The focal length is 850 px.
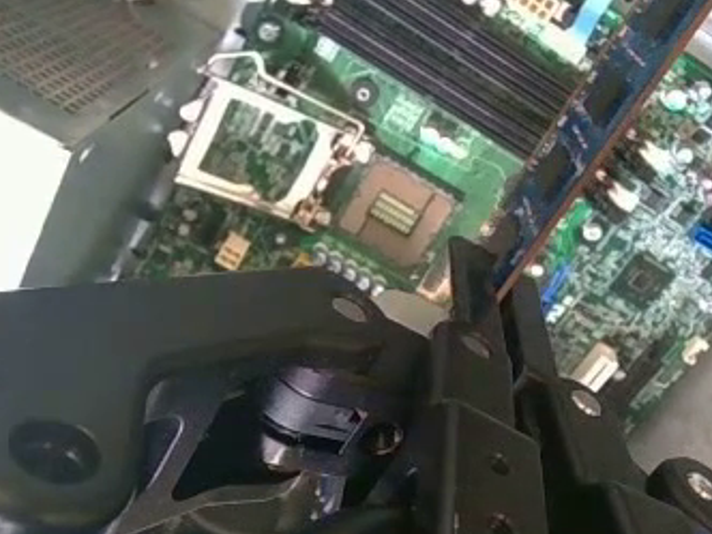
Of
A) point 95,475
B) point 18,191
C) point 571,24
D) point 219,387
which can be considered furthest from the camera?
point 571,24

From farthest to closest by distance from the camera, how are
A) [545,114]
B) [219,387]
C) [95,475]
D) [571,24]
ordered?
[545,114]
[571,24]
[219,387]
[95,475]

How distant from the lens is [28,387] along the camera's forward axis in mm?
76

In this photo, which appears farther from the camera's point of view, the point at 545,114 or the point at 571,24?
the point at 545,114

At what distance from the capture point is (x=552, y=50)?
328 millimetres

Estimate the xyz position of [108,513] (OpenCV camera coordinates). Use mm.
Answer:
(-20, 20, 69)

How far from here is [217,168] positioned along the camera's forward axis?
1.197 feet

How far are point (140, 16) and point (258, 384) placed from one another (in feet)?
0.82

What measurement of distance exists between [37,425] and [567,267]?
320 mm

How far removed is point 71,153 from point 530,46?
7.22 inches

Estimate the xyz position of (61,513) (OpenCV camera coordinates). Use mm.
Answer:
(-23, 19, 67)

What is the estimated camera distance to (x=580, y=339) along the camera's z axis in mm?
385

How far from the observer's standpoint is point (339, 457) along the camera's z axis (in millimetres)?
110

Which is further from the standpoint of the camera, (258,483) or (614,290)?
(614,290)

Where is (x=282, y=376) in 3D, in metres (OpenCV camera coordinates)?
(-0.009, 0.014, 0.109)

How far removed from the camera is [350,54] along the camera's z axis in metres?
0.34

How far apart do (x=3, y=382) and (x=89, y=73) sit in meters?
0.20

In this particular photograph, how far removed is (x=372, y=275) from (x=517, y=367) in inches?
9.90

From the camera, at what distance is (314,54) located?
0.34 m

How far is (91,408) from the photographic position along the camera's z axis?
0.254ft

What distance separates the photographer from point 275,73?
345 mm

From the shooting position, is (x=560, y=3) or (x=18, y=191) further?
(x=560, y=3)

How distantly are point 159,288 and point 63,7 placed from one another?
8.93 inches
